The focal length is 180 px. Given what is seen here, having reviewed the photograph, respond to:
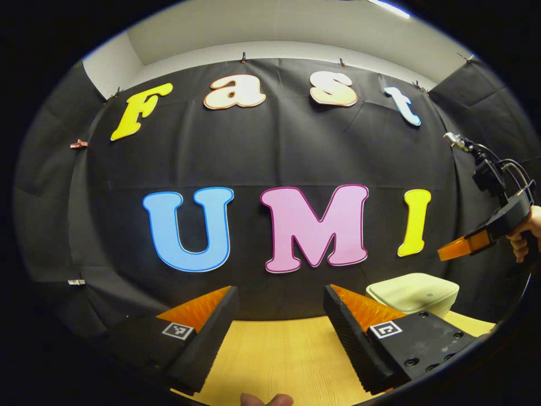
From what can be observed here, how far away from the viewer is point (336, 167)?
57.8 centimetres

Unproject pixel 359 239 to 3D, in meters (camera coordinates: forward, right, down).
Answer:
(0.566, 0.313, 0.147)

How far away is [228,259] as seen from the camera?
0.58 m

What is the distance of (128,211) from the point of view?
572mm

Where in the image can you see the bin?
[414,292]

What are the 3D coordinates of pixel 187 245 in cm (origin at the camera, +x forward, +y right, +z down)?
(57.1, -29.4, 16.5)

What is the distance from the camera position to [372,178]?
0.57 metres

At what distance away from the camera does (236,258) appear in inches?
22.73

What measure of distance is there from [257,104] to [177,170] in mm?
400

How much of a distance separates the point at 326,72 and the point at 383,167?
0.56m

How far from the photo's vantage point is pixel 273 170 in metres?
0.58

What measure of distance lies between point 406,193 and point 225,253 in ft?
2.38

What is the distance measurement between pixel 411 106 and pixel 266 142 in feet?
2.64

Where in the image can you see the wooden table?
(277, 349)

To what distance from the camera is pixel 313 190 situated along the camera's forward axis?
577 millimetres

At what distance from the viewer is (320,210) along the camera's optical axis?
0.57 metres
